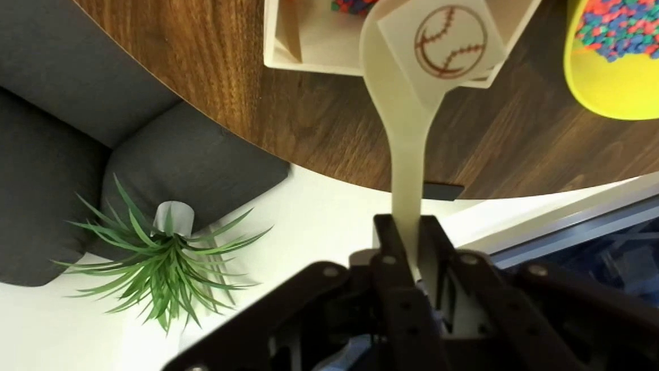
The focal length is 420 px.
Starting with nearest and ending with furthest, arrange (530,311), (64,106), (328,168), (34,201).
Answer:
(530,311) < (328,168) < (34,201) < (64,106)

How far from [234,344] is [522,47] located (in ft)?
0.957

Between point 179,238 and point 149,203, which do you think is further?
point 149,203

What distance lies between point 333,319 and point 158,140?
1.099 meters

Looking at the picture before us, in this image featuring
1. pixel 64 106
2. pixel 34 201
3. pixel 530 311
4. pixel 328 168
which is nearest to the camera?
pixel 530 311

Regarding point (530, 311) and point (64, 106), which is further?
point (64, 106)

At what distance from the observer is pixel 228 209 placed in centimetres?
123.0

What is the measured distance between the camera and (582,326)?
10.6 centimetres

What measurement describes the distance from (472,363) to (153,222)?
1168 millimetres

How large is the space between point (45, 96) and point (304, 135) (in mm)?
1027

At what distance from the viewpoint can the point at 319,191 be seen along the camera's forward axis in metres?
1.098

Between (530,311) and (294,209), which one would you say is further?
(294,209)

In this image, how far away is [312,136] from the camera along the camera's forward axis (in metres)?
0.356

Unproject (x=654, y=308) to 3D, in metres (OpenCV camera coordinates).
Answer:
(0.080, 0.031, 0.102)

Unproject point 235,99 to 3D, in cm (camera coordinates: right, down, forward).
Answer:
(-7.0, -6.4, 31.3)

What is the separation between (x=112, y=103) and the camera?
3.678 feet

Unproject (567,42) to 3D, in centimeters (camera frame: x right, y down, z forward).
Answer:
(12.7, -7.7, 22.2)

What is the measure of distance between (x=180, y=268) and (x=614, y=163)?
958mm

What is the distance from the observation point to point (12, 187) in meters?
0.978

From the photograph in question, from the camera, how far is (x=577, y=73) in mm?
255

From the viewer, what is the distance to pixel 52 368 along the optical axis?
1.050 m

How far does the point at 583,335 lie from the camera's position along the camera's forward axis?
107 millimetres

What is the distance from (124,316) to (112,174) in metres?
0.439
